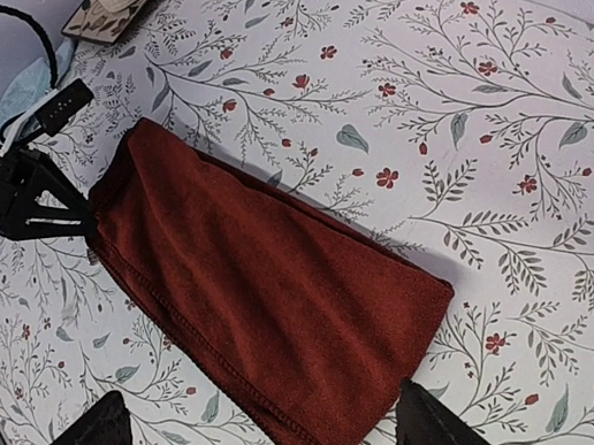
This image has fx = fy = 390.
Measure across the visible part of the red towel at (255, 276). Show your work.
True size ≈ 14.9 cm
Edges: (203, 370), (298, 200)
Apparent size = √((298 - 203)² + (370 - 200)²) = 195 px
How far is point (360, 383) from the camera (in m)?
0.230
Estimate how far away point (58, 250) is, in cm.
41.4
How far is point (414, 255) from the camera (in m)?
0.255
